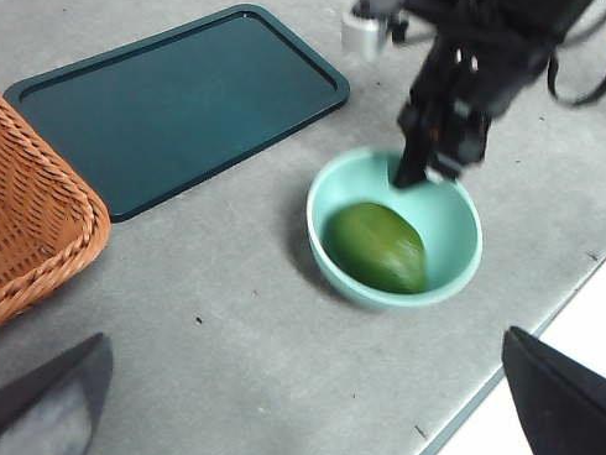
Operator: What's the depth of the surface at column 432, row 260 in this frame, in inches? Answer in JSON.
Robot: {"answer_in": 15.6}
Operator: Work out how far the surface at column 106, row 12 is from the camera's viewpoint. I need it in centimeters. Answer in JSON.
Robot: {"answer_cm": 55.3}
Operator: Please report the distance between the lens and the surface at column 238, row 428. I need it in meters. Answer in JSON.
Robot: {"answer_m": 0.343}
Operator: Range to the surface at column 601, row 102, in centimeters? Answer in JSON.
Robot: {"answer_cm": 58.5}
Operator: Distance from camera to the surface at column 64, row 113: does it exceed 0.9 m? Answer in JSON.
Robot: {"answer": false}
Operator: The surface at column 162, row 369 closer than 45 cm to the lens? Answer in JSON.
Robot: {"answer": true}
